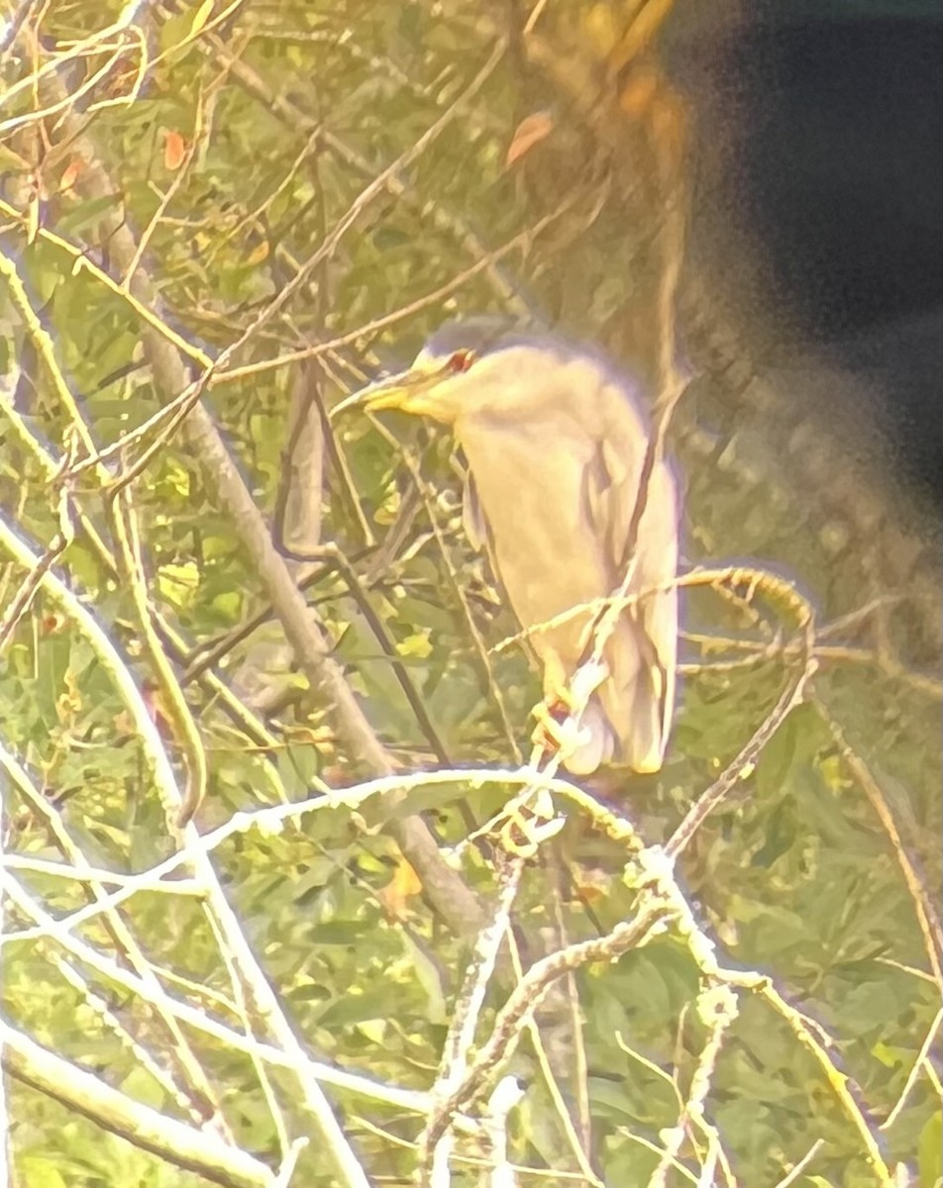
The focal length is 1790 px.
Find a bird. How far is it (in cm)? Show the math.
Location: (561, 521)
Edge pixels: (481, 317), (660, 766)
Size in the image = √((660 − 481)² + (766 − 317)²) = 483 px
Physical size ≈ 36.0 cm
Distance = focal length × physical size / size in the image = 1790 × 36.0 / 483 = 133.4 cm
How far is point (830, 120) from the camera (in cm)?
133.4
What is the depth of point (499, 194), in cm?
132.5
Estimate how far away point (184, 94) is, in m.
1.32
